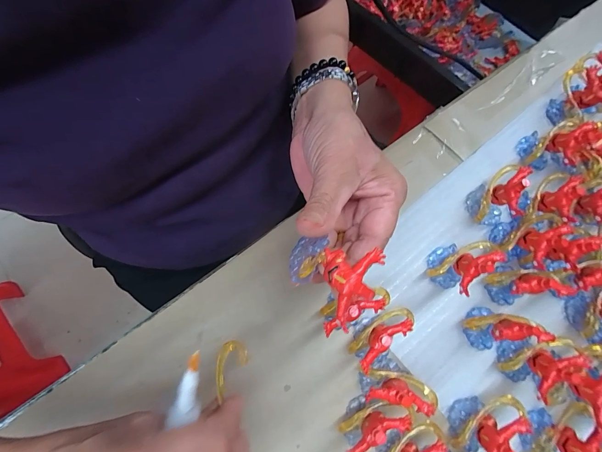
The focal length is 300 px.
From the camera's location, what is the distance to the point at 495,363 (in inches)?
9.72

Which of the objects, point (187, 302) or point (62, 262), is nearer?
point (187, 302)

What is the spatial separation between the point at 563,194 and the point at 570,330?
11.4 cm

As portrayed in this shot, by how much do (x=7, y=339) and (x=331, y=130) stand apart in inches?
42.53

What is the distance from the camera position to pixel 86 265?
1038mm

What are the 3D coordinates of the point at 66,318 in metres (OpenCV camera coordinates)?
(-0.736, 0.290, 0.954)

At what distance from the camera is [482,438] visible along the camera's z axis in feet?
0.695

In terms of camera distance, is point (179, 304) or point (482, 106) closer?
point (179, 304)

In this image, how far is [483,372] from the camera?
24.8cm

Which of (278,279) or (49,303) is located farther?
(49,303)

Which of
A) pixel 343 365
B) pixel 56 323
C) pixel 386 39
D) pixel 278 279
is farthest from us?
pixel 56 323

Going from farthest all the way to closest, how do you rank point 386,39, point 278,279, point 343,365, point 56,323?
point 56,323, point 386,39, point 278,279, point 343,365

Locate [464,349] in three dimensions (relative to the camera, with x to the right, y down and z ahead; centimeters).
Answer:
(13.5, 10.2, 25.1)

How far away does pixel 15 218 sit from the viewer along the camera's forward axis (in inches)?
41.53

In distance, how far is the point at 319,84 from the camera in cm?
24.3

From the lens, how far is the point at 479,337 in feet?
0.810

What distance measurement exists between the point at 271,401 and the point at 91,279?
1025 millimetres

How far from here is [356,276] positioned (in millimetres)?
174

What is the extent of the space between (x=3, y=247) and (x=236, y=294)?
1.181m

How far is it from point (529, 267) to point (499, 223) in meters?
0.043

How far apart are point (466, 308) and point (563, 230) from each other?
96mm

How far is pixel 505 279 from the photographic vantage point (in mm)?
258

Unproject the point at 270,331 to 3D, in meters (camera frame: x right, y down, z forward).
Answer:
(-0.027, 0.092, 0.266)
